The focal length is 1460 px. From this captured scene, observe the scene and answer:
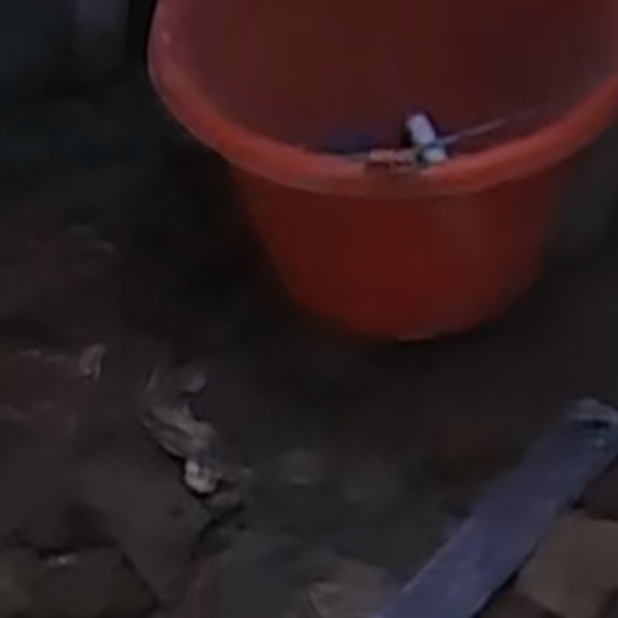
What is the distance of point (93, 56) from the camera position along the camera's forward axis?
936 mm

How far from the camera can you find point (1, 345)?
0.837 metres

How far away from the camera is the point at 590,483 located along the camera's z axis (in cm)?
75.2

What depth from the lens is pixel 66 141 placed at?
3.036 feet

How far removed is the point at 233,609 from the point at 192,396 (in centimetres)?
12.0

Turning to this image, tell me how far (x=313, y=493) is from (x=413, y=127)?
0.800 feet

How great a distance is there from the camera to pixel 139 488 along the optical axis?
740 mm

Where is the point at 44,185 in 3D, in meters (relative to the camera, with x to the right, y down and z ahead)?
(-0.160, -0.075, 0.902)

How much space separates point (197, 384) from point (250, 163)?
0.490 ft

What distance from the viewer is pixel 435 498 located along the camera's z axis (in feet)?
2.470

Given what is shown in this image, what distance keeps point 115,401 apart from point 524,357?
8.75 inches

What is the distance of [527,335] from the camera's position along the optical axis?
79.6 centimetres

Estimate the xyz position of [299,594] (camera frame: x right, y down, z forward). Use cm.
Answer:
(-0.4, 14.1, 72.5)

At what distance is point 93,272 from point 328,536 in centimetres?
24.1

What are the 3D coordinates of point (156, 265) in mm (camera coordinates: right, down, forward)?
(-91, -26, 890)

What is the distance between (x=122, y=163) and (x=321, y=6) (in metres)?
0.156

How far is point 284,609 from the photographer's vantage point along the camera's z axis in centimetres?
72.2

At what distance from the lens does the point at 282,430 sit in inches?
29.93
